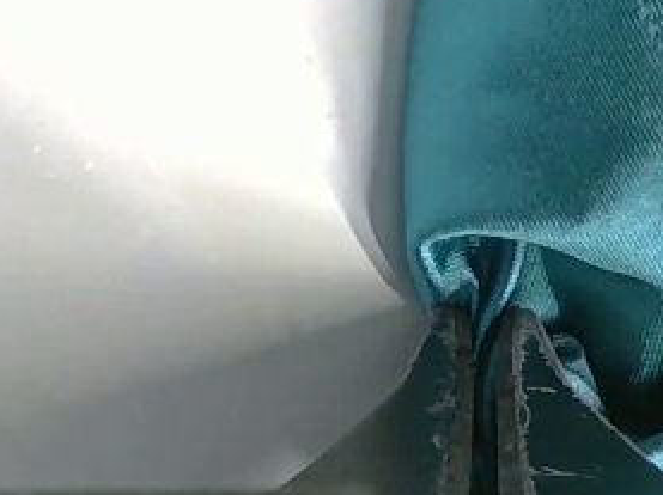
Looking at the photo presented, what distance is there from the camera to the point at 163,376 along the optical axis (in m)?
0.12

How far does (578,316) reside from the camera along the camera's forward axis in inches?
6.15

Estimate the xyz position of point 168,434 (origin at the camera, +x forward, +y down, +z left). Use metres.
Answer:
(0.124, 0.024, 0.020)

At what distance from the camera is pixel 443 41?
13.6 cm

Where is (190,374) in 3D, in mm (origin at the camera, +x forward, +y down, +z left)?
(125, 16, 17)

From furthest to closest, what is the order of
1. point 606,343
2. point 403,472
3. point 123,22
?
1. point 606,343
2. point 123,22
3. point 403,472

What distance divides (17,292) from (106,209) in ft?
0.04

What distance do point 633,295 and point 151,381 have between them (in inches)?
2.98

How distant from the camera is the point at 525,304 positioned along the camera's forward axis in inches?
5.89

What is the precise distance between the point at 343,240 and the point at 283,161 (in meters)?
0.02

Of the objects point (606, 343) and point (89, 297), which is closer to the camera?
point (89, 297)

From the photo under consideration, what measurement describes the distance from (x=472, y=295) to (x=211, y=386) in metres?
0.04

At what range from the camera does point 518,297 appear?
0.15m

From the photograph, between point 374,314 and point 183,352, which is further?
point 374,314

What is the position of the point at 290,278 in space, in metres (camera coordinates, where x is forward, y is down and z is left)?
(0.133, 0.004, 0.005)

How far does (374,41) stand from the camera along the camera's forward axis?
0.13 metres

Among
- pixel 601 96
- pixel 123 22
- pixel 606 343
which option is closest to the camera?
pixel 123 22

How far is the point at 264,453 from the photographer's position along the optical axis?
0.14m

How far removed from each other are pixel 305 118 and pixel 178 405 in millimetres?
41

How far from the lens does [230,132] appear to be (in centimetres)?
12.1

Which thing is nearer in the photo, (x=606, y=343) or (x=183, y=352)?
(x=183, y=352)

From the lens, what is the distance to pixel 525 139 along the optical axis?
0.438 feet

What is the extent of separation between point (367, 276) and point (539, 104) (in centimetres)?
3.6
